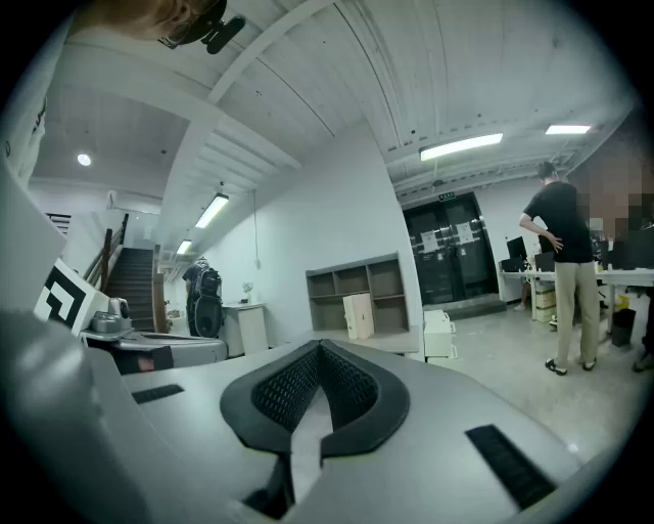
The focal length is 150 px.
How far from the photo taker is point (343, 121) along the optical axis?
1.37 metres

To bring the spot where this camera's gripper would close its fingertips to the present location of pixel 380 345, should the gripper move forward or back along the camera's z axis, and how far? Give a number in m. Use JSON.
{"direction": "forward", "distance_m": 0.770}

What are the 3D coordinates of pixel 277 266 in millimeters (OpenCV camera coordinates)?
(-587, 80, 1875)

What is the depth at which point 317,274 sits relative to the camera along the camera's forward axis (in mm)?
1465

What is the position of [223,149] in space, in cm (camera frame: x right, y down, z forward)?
(-116.9, -127.3, 136.8)

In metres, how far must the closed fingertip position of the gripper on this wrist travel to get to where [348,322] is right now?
1.10

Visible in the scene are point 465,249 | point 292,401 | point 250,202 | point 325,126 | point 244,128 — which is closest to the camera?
point 292,401

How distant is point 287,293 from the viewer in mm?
1763

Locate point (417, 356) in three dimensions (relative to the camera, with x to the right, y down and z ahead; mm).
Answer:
(761, 790, 1032)

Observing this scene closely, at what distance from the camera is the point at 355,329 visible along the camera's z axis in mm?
1080

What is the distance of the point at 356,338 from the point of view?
1069 mm

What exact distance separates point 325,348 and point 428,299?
3.88 m

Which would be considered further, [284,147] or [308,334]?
[284,147]

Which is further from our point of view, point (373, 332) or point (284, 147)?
point (284, 147)

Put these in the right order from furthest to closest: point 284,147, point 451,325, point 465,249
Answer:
1. point 465,249
2. point 284,147
3. point 451,325

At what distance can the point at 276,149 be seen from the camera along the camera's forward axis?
4.782 ft

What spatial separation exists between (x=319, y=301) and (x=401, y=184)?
2417mm

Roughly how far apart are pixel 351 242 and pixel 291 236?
739 millimetres

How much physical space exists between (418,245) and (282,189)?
121.91 inches

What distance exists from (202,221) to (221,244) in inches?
26.88

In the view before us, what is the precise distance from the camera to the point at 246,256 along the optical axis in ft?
7.39

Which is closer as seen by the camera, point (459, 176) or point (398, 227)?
point (398, 227)

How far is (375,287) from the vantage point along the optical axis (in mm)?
1257

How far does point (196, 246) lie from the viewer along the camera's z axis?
3.74 meters

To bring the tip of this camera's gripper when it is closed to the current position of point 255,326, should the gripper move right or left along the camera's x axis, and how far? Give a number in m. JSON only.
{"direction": "left", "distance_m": 0.760}

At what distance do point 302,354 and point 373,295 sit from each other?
1200mm

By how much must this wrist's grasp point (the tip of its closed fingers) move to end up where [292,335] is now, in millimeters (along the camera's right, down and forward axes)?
(-366, 827, 1583)
